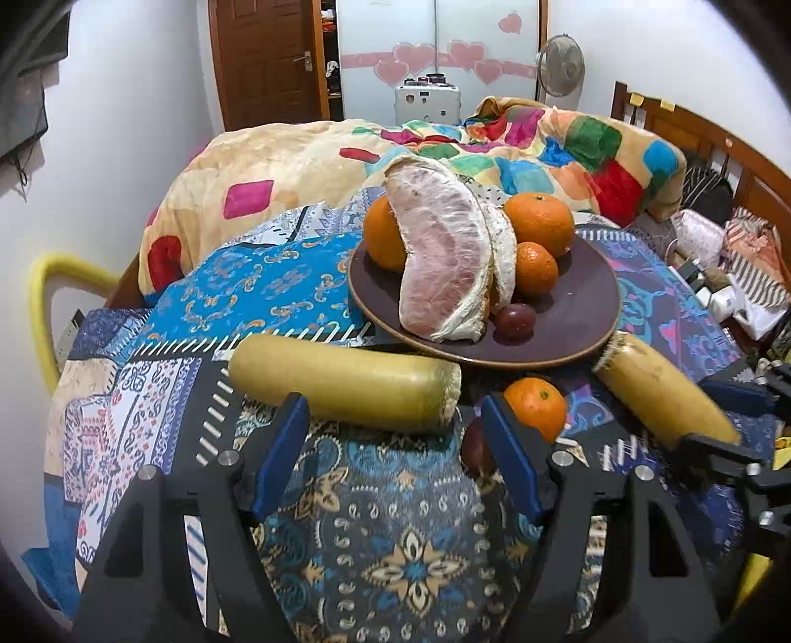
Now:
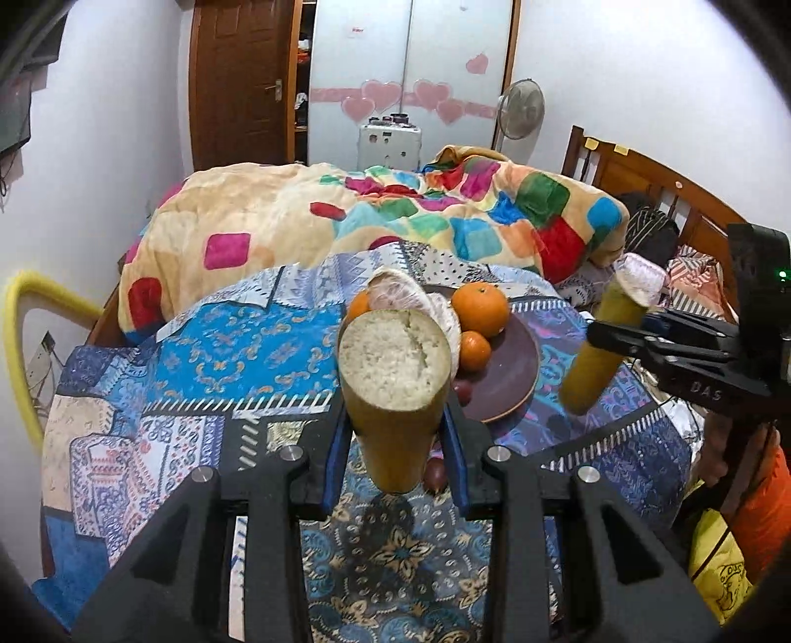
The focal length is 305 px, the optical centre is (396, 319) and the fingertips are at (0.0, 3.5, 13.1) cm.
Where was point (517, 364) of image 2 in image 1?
[589, 295]
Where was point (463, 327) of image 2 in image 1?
[519, 237]
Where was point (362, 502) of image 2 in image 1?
[362, 483]
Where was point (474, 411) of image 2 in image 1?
[539, 349]
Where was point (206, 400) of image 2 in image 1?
[188, 340]
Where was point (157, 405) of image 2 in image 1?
[138, 350]
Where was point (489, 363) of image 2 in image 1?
[555, 289]
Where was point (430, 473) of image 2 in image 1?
[471, 444]
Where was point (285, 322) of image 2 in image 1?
[293, 248]
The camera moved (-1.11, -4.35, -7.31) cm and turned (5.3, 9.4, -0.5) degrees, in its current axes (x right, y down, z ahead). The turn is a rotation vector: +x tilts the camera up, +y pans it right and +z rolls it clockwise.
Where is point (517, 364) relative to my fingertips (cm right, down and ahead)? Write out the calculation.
Match in image 1: (589, 295)
Lens distortion: too large to triangulate
Estimated depth ≈ 27.8 cm
Right of the camera ≈ 11.8 cm
Down from the camera ≈ 4.4 cm
From the fingertips = (right, down, depth) - fingertips = (11.8, 4.4, 27.8) - (0.0, 3.5, 13.1) = (11.8, 0.9, 14.7) cm
Between the fingers? no
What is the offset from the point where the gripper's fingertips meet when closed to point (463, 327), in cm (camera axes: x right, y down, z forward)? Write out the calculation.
Match in image 1: (519, 237)
Lens distortion: too large to triangulate
Estimated depth ≈ 29.7 cm
Right of the camera ≈ 6.7 cm
Down from the camera ≈ 0.8 cm
From the fingertips = (right, down, depth) - fingertips = (6.7, 0.8, 29.7) - (0.0, 3.5, 13.1) = (6.7, -2.7, 16.6) cm
Between the fingers? no
